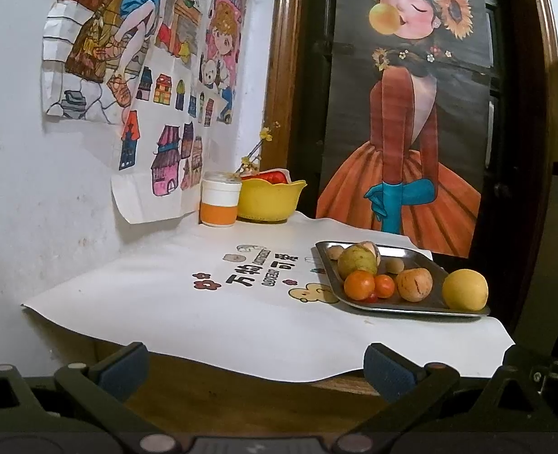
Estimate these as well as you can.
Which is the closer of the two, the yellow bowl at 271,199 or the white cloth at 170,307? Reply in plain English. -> The white cloth.
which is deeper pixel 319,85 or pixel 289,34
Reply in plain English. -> Looks like pixel 319,85.
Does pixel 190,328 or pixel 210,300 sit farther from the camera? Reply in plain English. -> My answer is pixel 210,300.
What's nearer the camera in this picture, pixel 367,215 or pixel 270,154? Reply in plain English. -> I'd say pixel 270,154.
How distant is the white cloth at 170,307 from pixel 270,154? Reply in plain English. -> About 70 cm.
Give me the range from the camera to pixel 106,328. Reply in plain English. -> 23 cm.
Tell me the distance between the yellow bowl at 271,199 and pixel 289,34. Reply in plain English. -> I get 51 cm.
